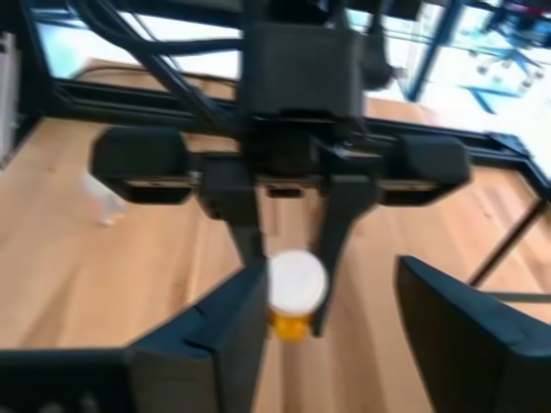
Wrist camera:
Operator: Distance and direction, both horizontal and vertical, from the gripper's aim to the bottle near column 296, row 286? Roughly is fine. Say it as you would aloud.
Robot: left by one centimetre, down by three centimetres
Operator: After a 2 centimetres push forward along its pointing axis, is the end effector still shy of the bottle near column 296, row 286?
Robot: yes
